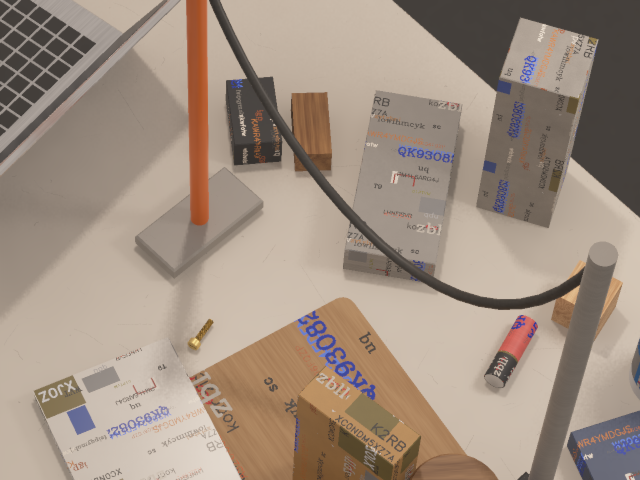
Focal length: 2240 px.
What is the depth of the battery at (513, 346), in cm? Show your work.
True size ≈ 7.3 cm
Edges: (492, 384), (530, 318)
Apparent size = √((530 - 492)² + (384 - 318)²) = 76 px
Distance from the camera = focal length × true size / apparent size = 2240 × 7.3 / 76 = 215.2 cm
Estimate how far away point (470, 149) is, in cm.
216.6
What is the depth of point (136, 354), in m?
2.018
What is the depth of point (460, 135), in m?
2.174
